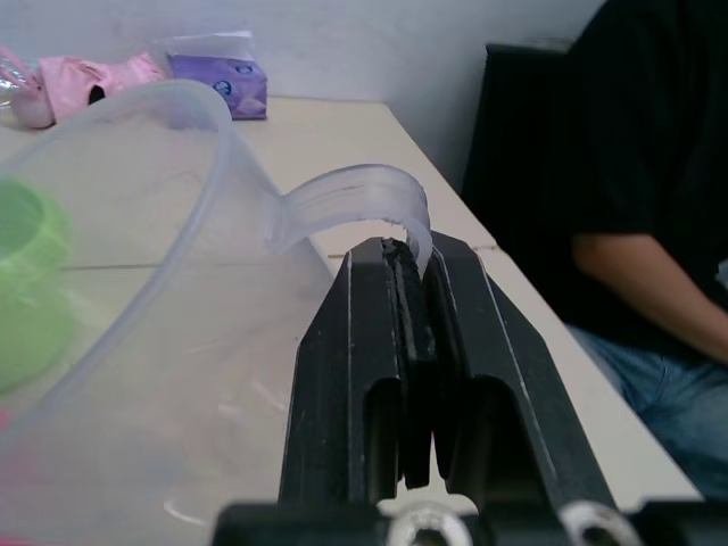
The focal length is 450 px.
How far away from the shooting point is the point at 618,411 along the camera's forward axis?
319 mm

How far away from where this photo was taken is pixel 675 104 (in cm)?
54.4

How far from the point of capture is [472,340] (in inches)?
2.37

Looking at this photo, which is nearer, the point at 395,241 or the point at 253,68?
the point at 395,241

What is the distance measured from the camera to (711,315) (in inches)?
23.49

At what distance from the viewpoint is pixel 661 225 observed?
2.010 feet

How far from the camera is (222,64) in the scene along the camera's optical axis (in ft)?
2.05

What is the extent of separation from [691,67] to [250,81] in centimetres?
56.1

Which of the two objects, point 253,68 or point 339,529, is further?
point 253,68

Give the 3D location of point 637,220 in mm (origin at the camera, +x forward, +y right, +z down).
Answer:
(574, 352, -62)

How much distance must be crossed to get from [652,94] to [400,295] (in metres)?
0.62

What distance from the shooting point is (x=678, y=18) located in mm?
526

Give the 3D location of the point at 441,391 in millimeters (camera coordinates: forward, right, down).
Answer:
(62, 10, 17)

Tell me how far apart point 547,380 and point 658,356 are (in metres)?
0.73

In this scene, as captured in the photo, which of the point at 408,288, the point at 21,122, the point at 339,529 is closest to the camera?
the point at 339,529

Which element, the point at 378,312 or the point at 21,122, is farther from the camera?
the point at 21,122

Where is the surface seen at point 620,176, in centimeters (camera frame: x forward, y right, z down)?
(56.5, 32.5, -11.6)

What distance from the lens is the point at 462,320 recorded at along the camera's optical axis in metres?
0.06

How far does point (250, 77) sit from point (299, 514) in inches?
26.19

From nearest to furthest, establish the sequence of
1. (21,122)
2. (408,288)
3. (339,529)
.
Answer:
(339,529) < (408,288) < (21,122)

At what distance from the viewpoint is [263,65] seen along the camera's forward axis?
665mm

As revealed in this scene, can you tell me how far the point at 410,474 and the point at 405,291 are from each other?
0.03 m

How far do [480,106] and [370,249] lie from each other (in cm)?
82.6
